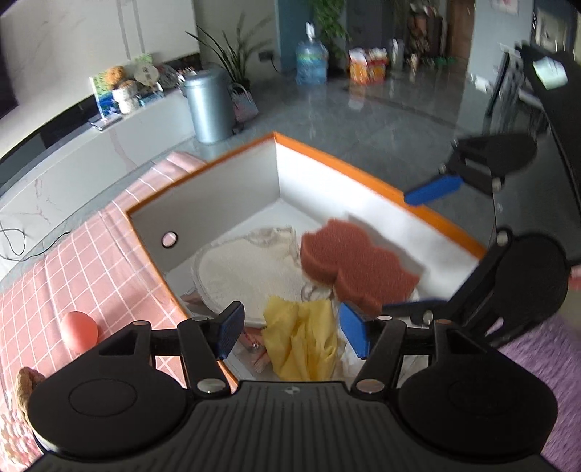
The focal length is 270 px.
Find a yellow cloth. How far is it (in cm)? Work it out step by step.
Position in the image: (299, 335)
Endpoints: (263, 338), (337, 338)
Span in the image = 337 − 263 = 74 px
Physical span ≈ 6.0 cm
Depth = focal length × physical span / span in the image = 270 × 6.0 / 74 = 21.9 cm
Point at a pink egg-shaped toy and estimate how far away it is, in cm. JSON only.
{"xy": [79, 333], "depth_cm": 21.6}
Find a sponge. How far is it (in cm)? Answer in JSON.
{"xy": [340, 256], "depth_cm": 24.0}
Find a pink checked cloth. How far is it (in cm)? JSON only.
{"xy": [100, 272], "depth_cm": 31.1}
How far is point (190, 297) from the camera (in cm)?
27.3
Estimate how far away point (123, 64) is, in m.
1.045
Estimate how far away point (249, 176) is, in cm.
32.8
